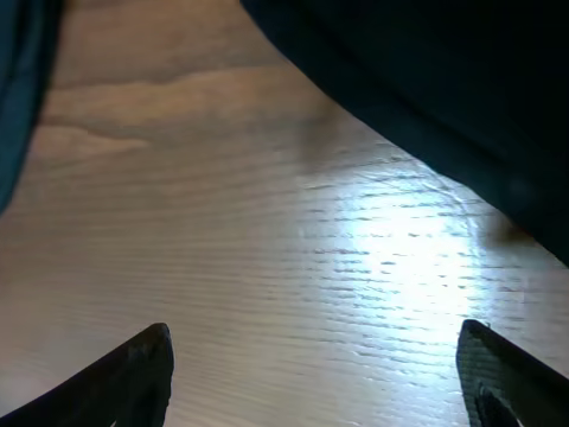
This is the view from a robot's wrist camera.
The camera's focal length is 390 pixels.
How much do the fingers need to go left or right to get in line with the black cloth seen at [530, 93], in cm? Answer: 5.0 right
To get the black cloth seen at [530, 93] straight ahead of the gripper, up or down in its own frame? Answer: up
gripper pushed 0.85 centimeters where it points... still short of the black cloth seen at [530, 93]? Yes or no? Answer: yes
